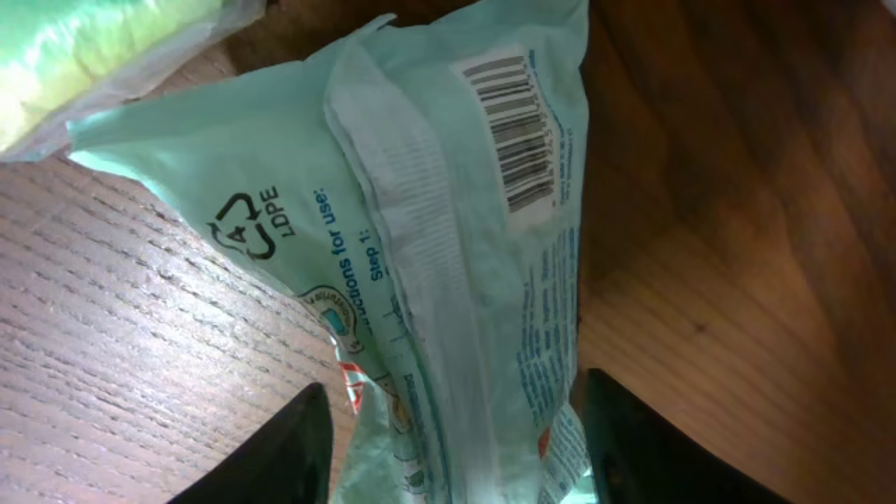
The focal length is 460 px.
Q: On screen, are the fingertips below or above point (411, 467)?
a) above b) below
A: a
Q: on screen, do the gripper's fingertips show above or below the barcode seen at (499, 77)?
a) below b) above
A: a
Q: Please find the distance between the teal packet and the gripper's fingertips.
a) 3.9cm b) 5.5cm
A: b
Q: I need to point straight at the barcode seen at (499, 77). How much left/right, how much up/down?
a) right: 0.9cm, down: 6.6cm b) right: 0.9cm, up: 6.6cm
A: b
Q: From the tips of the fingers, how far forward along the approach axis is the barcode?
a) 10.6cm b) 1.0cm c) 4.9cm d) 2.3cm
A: b
